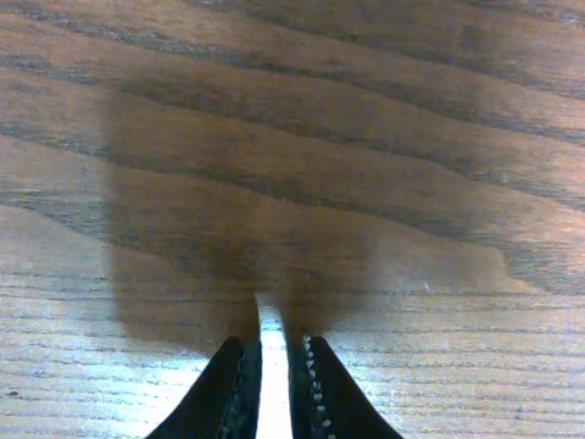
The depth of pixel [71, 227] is eighty-six millimetres.
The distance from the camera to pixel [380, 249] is ninety-five millimetres.
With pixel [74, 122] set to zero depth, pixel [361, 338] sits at twenty millimetres.
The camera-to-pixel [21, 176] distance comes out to eighty-two millimetres.
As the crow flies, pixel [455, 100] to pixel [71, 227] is ninety millimetres.
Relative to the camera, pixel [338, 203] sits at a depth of ninety-one millimetres.
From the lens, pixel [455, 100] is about eighty-nine millimetres away.
